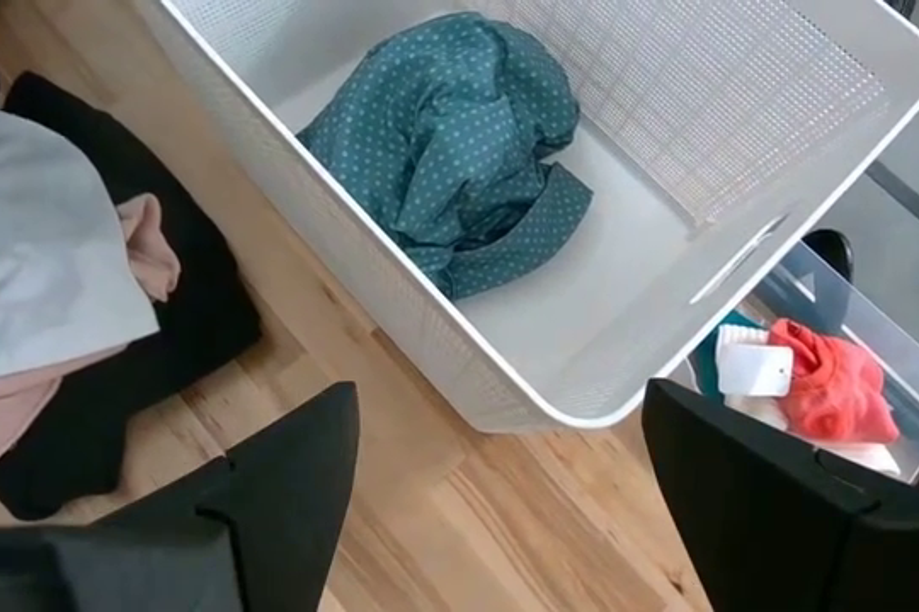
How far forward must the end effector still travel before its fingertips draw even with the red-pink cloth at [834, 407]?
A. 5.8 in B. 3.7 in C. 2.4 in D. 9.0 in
D
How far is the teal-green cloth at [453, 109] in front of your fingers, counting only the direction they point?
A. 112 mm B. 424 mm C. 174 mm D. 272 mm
D
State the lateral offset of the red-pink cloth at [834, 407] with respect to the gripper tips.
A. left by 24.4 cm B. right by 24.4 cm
B
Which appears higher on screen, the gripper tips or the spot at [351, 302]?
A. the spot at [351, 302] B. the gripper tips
A
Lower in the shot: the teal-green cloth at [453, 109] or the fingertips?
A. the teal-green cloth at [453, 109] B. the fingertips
B
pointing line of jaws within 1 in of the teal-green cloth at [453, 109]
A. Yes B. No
B
